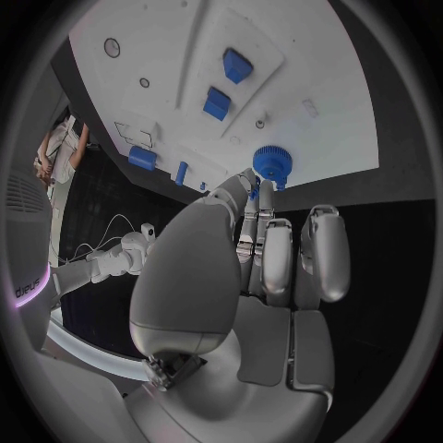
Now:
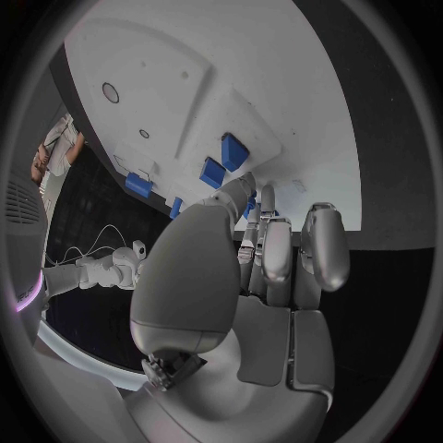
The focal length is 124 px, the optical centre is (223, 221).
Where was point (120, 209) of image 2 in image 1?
[128, 205]
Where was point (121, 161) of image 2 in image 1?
[122, 128]
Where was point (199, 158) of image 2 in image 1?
[202, 92]
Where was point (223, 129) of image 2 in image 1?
[224, 45]
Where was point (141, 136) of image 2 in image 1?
[141, 86]
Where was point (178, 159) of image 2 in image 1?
[180, 107]
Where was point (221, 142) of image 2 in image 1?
[222, 61]
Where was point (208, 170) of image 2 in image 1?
[211, 97]
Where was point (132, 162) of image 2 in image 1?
[133, 128]
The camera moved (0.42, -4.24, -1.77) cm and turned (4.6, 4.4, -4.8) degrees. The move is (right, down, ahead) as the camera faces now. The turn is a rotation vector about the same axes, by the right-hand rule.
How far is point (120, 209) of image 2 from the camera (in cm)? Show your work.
Match in image 1: (128, 205)
Lens distortion: too large to triangulate
Depth by eye ~ 100.6 cm
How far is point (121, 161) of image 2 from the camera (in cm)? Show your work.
Match in image 1: (122, 128)
Lens distortion: too large to triangulate
Depth by eye ~ 15.3 cm
